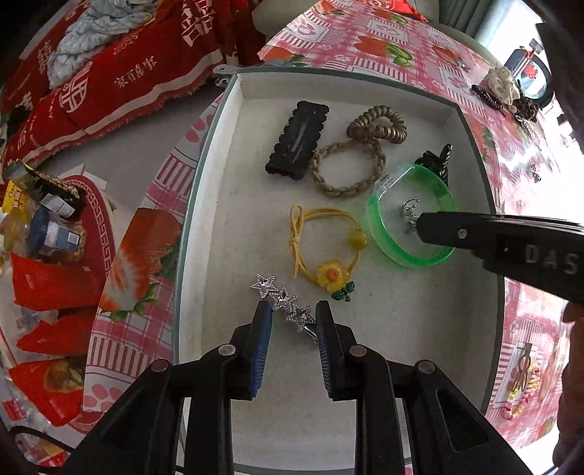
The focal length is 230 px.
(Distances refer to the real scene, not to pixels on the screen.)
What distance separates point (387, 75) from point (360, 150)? The estimated distance from point (360, 150) to point (387, 75) is 0.145 m.
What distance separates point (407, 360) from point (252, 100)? The estimated distance from point (252, 100) to point (407, 360) is 0.243 m.
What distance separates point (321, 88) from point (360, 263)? The estimated distance from point (360, 263) to point (321, 88) is 0.151 m.
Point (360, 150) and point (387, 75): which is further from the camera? Ranking point (360, 150) and point (387, 75) by depth, the farther comes out as point (387, 75).
